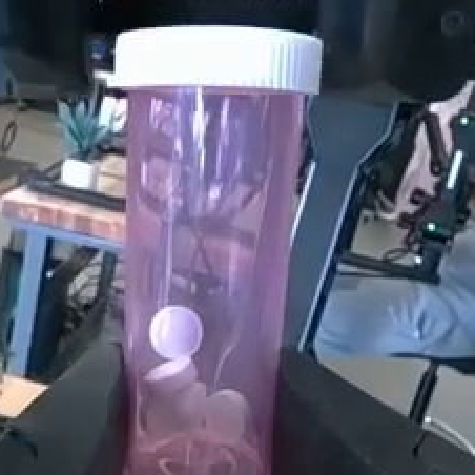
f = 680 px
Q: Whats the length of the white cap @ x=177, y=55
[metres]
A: approximately 0.027 meters
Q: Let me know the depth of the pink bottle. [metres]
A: approximately 0.085 meters
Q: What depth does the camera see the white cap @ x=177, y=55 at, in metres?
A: approximately 0.085 meters
